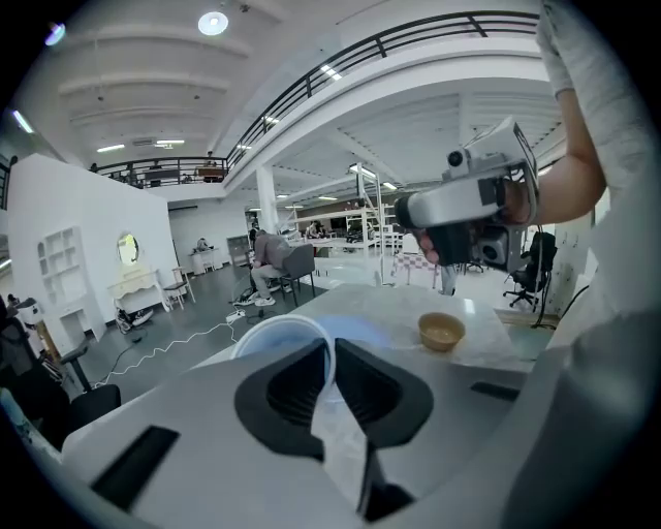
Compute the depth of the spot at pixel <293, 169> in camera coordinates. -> 375 centimeters
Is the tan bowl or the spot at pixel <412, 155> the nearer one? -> the tan bowl
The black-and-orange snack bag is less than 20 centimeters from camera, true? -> The camera can't see the black-and-orange snack bag from here.
